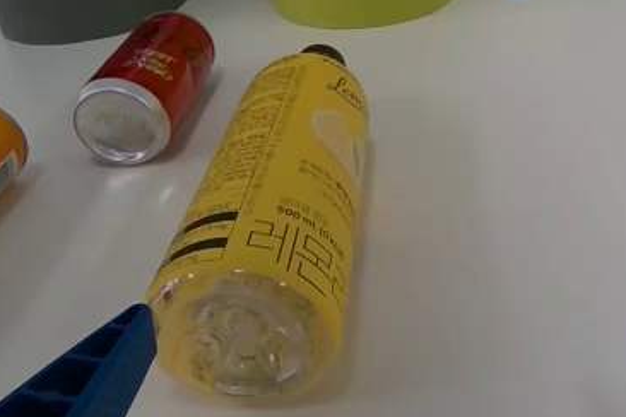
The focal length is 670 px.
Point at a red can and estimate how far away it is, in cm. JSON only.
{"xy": [139, 99], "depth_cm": 35.0}
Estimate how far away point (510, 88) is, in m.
0.420
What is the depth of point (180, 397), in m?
0.235
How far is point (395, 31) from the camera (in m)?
0.514
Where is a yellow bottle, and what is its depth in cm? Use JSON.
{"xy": [259, 279], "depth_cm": 20.1}
